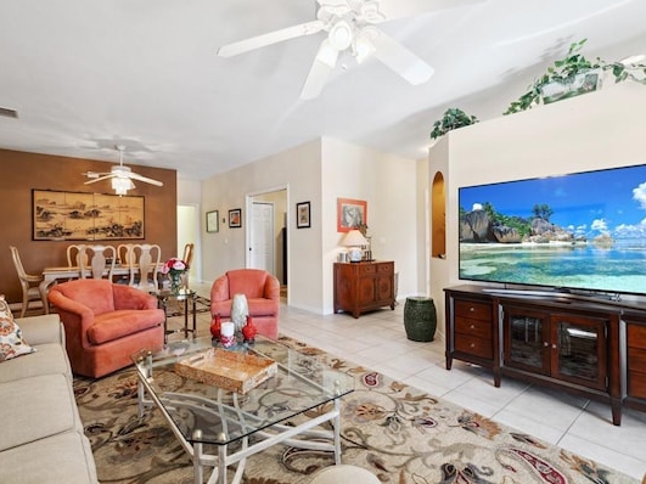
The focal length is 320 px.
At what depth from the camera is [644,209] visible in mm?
2236

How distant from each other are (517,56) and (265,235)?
5.62 metres

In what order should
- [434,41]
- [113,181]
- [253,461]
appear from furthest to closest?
[113,181] → [434,41] → [253,461]

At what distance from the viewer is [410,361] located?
3.13m

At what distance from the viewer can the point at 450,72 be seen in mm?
3052

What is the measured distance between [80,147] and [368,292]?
5.16 m

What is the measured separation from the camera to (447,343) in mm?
2960

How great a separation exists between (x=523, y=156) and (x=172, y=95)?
346 cm

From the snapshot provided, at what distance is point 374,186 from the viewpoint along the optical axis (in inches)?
224

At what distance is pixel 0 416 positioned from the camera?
1.23 m

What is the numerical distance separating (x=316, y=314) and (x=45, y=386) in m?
3.72

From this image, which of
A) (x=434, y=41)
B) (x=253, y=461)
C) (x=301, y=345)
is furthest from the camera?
(x=301, y=345)

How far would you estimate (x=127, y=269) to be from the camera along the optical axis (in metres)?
4.70

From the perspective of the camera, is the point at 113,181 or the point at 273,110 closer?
the point at 273,110

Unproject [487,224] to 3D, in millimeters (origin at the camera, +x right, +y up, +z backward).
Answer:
(1416, 156, -2936)

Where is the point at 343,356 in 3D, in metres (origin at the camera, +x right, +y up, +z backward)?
(0.19, -1.13, -3.21)

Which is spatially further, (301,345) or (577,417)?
(301,345)

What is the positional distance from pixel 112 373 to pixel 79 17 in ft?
8.94

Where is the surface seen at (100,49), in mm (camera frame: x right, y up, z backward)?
(-1787, 1544, -2418)

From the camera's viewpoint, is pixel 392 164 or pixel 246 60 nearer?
pixel 246 60

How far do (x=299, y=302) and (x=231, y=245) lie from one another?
249 centimetres

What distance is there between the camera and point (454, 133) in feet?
11.1

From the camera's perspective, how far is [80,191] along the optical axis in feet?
18.2
